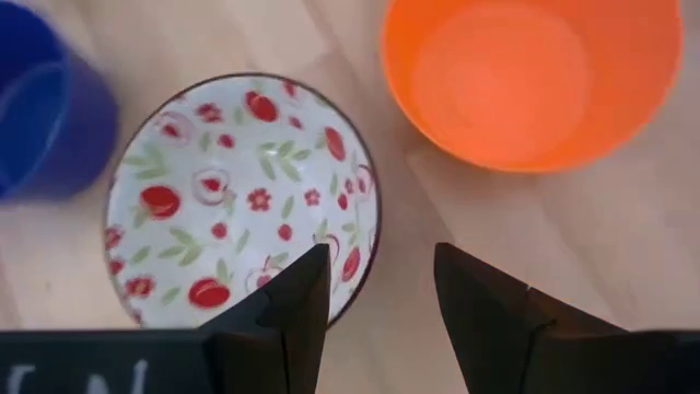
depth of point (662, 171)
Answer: about 0.177 m
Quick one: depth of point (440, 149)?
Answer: about 0.193 m
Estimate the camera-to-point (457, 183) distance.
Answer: about 0.189 m
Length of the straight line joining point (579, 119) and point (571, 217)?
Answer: about 0.050 m
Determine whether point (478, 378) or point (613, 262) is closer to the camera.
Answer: point (478, 378)
